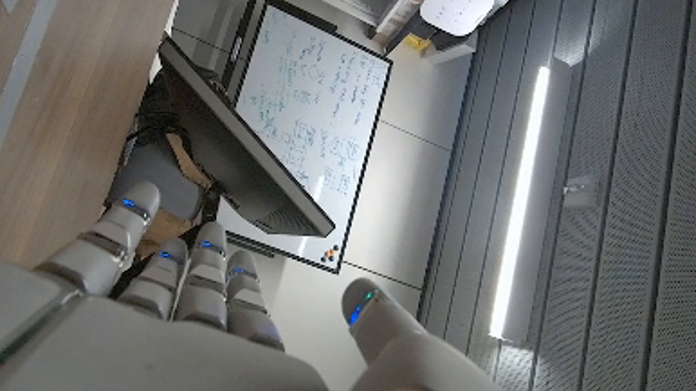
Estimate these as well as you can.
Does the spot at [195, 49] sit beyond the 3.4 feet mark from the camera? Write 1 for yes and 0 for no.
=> 1
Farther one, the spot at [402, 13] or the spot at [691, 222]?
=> the spot at [402, 13]
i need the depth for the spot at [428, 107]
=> 9.1 feet
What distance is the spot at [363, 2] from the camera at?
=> 8.2 feet
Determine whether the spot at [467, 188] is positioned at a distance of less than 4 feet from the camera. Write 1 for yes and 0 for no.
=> 0
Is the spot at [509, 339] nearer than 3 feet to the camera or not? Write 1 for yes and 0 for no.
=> 0
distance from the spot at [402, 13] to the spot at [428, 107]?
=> 1.9 feet
